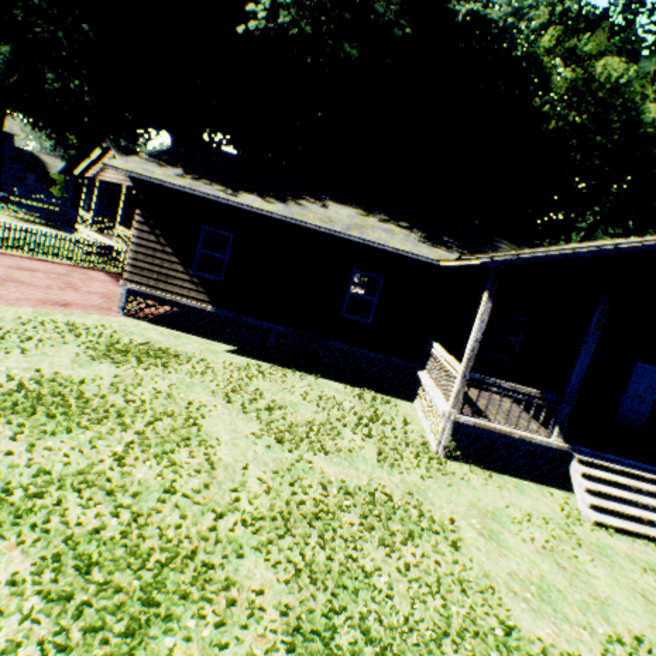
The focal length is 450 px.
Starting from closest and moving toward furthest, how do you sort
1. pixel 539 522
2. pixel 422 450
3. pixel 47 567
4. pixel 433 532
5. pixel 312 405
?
1. pixel 47 567
2. pixel 433 532
3. pixel 539 522
4. pixel 422 450
5. pixel 312 405

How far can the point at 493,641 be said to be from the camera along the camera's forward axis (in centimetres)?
497

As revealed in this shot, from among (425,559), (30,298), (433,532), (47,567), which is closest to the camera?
(47,567)

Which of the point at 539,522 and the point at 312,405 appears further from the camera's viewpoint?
the point at 312,405

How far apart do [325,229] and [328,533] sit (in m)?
9.11

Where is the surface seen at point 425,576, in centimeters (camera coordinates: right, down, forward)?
(130, 328, 583)

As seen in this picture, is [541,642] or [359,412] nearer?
[541,642]

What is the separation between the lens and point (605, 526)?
28.6 feet

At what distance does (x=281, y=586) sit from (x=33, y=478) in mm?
3409

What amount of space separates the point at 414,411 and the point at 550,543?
608cm

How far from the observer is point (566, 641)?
5241mm

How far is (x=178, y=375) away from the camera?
1104 centimetres

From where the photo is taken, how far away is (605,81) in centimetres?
2088

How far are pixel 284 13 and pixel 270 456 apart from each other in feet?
49.2

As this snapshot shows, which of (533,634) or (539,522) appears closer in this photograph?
(533,634)

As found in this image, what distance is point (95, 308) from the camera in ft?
50.3

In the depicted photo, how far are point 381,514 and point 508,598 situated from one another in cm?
211

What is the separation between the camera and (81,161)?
4607cm

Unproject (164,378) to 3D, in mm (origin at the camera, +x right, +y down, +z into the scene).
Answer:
(-3693, 1178, 10586)

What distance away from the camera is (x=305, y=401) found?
458 inches

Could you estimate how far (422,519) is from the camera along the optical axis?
281 inches

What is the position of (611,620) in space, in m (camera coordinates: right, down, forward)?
(3.87, 3.98, 5.84)

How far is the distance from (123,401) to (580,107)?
25.2 m
